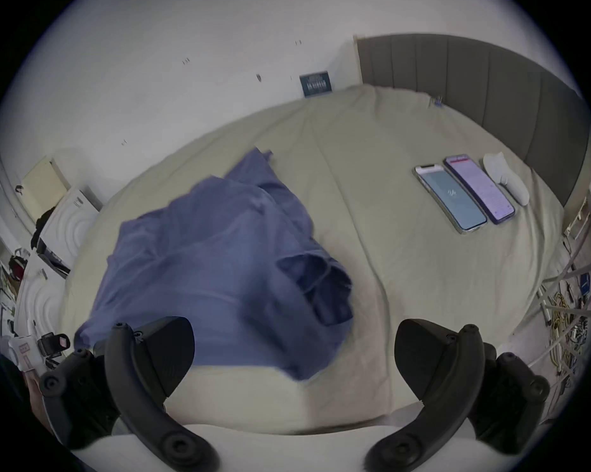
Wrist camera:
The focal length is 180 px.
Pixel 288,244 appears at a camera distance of 21.3 cm.
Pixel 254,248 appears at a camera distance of 22.2 cm.
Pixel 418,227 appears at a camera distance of 20.1 cm.
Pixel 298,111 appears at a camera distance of 55.7 cm.
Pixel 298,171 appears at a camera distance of 32.2 cm.
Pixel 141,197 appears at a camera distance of 51.2 cm.
